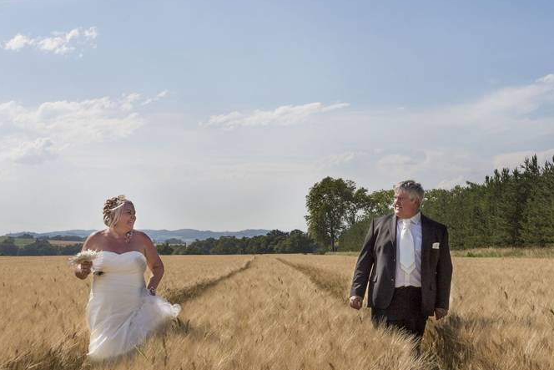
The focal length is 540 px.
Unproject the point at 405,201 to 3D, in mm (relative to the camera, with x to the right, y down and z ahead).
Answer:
(1096, 144, 4625)

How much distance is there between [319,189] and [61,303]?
6300 centimetres

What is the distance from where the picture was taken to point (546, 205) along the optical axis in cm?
3967

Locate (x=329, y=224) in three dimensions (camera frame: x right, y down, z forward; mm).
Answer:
(6757, 5029, 68667)

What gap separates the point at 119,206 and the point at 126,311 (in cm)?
105

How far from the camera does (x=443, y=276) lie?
15.7ft

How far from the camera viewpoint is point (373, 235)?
4.98 m

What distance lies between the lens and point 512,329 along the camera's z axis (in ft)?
14.5

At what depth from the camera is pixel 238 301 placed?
719 centimetres

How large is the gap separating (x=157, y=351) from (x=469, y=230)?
4894cm

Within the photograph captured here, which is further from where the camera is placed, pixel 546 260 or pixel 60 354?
pixel 546 260

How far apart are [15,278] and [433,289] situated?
446 inches

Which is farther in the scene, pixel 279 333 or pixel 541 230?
pixel 541 230

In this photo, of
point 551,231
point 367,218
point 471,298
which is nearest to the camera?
point 471,298

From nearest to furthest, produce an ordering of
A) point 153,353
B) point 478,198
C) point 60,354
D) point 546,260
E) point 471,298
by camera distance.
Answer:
1. point 153,353
2. point 60,354
3. point 471,298
4. point 546,260
5. point 478,198

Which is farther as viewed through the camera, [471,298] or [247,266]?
[247,266]

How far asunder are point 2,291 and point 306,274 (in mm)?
10371

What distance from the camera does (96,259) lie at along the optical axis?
5125 millimetres

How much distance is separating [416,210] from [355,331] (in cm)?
117

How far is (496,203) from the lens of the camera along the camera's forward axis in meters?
46.1

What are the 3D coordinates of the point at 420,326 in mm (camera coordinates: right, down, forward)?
(1274, 1265, 4791)

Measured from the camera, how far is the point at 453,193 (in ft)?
209

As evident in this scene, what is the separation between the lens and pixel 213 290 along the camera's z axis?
10.7 meters
